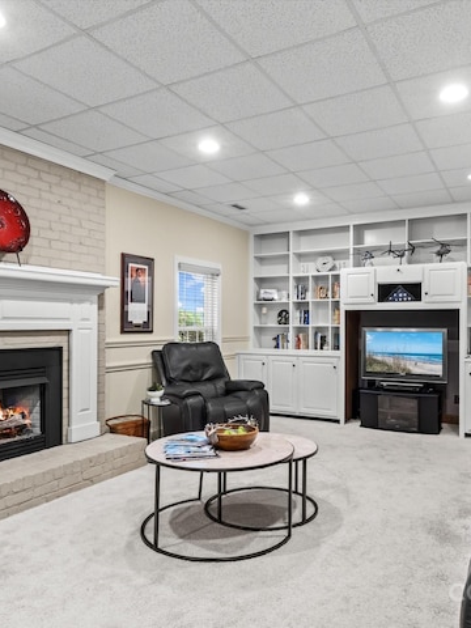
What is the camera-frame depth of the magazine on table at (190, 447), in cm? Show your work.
Edges: (163, 453), (216, 449)
Actual span across the line of sight ≈ 30.5 cm
Apparent span = √((216 − 163)² + (453 − 449)²) = 53 px
Focal length ≈ 500 px
Distance from the camera = focal length × actual span ÷ apparent span = 500 × 30.5 ÷ 53 = 287.7 cm
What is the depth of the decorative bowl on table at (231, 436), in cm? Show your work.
Edges: (207, 438), (258, 431)
Actual span across the line of sight ≈ 29.9 cm
Apparent span = √((258 − 207)² + (438 − 431)²) = 51 px
Distance from the camera = focal length × actual span ÷ apparent span = 500 × 29.9 ÷ 51 = 293.1 cm
